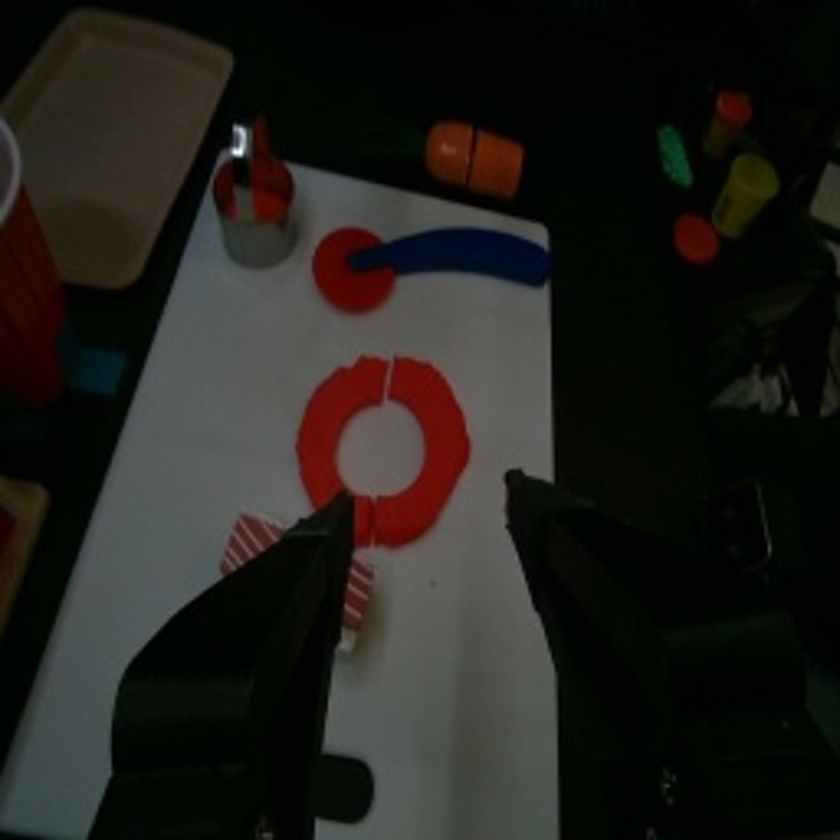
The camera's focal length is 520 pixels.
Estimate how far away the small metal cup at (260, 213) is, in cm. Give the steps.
Actual size ~ 4.2 cm
Edges: (218, 213), (290, 213)
Size in pixels = 290 - 218 = 72 px
Depth = focal length * actual size / size in pixels = 520 * 4.2 / 72 = 30.3 cm
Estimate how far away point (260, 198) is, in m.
0.30
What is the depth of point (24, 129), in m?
0.35
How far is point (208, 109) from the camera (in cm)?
36.4
